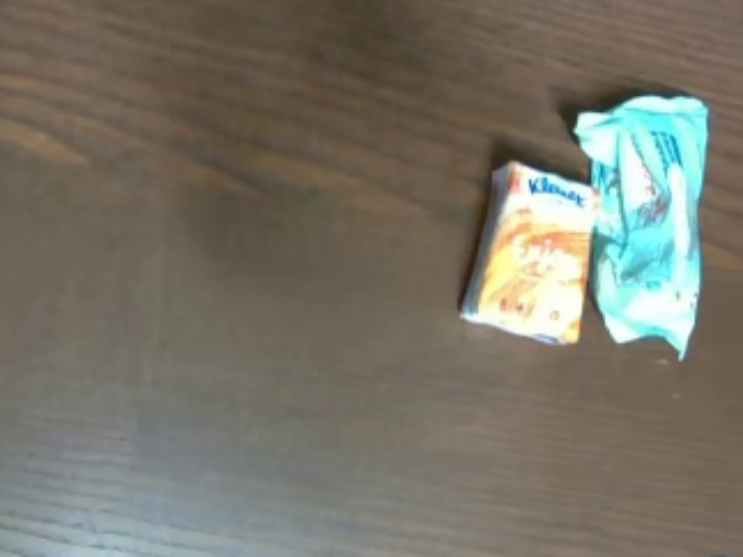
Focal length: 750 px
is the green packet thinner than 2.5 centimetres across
no

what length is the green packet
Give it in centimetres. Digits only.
11

